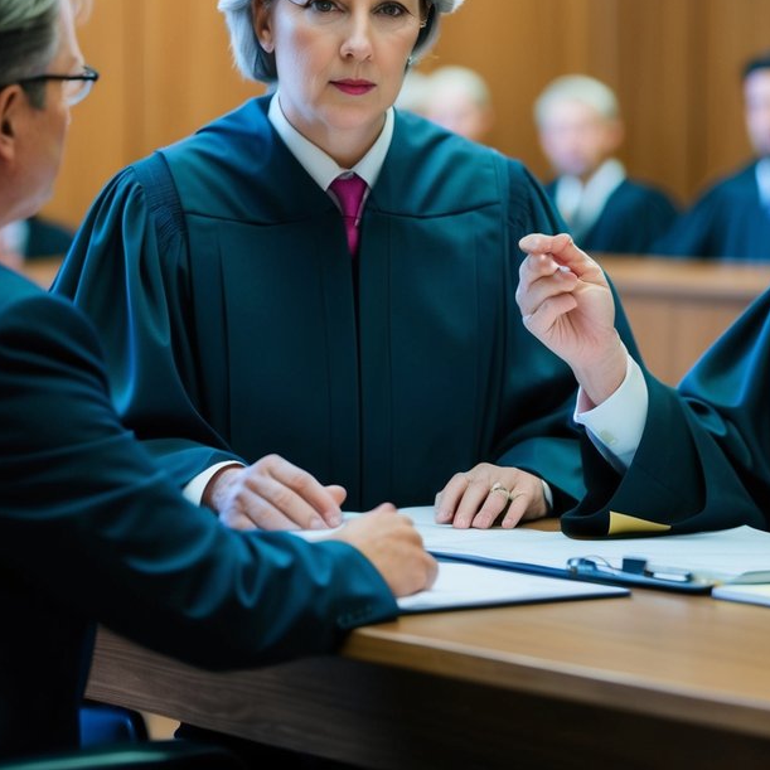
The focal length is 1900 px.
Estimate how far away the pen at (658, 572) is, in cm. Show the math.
Opposite edges: (621, 562), (698, 579)
Actual size across the view ≈ 10.2 cm
Apparent size = √((698 − 621)² + (579 − 562)²) = 79 px
Distance from the camera = focal length × actual size / apparent size = 1900 × 10.2 / 79 = 245.3 cm
